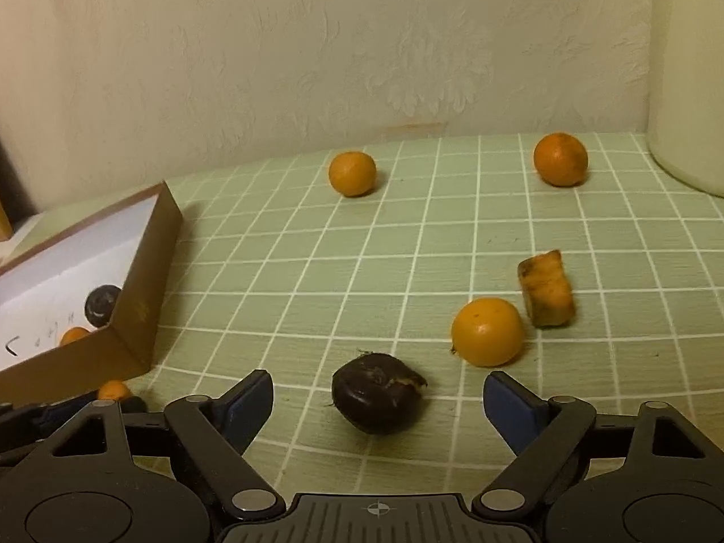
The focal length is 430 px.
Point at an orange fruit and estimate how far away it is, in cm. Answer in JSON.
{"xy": [487, 330], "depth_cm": 18.6}
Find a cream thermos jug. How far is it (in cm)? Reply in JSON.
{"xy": [702, 138], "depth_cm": 23.1}
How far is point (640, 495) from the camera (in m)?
0.052
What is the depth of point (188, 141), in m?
0.490
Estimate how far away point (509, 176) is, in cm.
32.5
